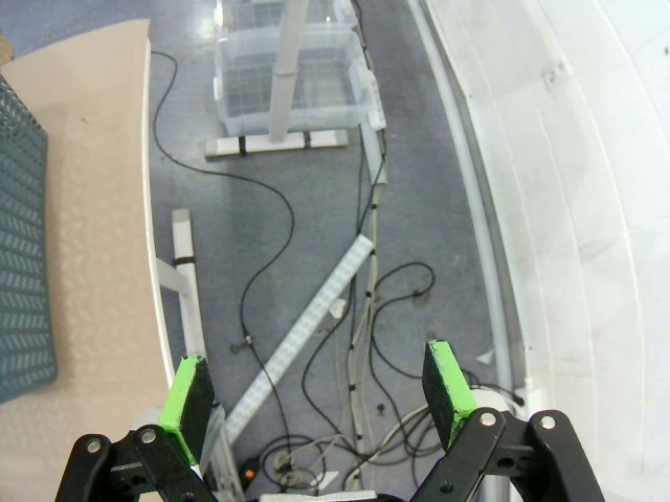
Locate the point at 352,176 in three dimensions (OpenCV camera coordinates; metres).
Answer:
(0.060, -0.299, 1.308)

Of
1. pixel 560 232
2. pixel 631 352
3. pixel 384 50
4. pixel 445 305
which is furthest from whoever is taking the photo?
pixel 384 50

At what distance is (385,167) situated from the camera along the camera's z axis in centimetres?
134.5

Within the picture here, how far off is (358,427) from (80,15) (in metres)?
2.168

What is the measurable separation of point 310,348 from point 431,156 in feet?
2.755

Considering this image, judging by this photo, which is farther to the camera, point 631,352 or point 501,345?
point 501,345

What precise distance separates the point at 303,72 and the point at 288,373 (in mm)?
1102

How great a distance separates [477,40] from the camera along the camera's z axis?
1206mm

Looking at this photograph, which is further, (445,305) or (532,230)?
(445,305)

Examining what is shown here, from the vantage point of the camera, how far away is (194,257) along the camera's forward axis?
1162mm

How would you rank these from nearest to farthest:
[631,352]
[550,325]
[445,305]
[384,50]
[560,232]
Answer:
[631,352], [560,232], [550,325], [445,305], [384,50]

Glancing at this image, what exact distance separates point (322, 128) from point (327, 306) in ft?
2.040

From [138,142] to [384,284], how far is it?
1.029 meters

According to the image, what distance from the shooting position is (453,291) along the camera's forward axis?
4.316ft

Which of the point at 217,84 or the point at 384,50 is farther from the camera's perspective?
the point at 384,50

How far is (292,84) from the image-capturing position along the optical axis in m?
0.898

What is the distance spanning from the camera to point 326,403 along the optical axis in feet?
3.887

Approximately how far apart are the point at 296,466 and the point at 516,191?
3.918ft

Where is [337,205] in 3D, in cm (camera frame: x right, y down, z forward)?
(0.9, -19.0, 128.2)

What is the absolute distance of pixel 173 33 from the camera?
1283 millimetres

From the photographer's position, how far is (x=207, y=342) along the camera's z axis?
1.145 meters

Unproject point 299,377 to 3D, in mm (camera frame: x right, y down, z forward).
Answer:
(-113, 373, 1184)

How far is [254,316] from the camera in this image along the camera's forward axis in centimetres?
118.3
